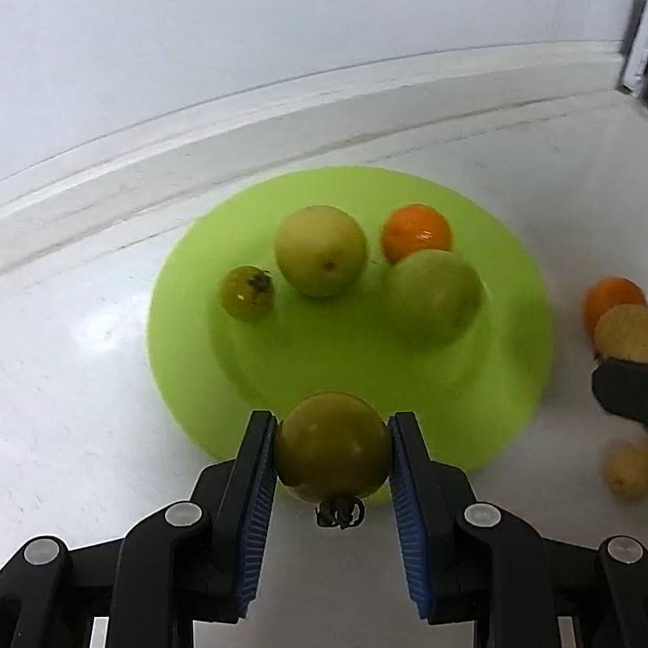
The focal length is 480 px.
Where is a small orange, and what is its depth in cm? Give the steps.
Location: (417, 227)
Edge pixels: (381, 238), (448, 223)
Size in the image = sqrt((448 - 381)^2 + (238 - 223)^2) = 69 px
Actual size ≈ 3.9 cm
Distance = focal length * actual size / size in the image = 480 * 3.9 / 69 = 27.1 cm
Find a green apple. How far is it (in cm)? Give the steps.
Location: (318, 244)
Edge pixels: (300, 209), (342, 292)
Size in the image = sqrt((342 - 300)^2 + (292 - 209)^2) = 93 px
Actual size ≈ 4.9 cm
Distance = focal length * actual size / size in the image = 480 * 4.9 / 93 = 25.3 cm
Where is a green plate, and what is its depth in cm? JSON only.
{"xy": [473, 392], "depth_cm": 22.7}
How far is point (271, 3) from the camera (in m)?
0.270
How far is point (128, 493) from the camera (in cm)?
20.6
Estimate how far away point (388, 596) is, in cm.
17.9
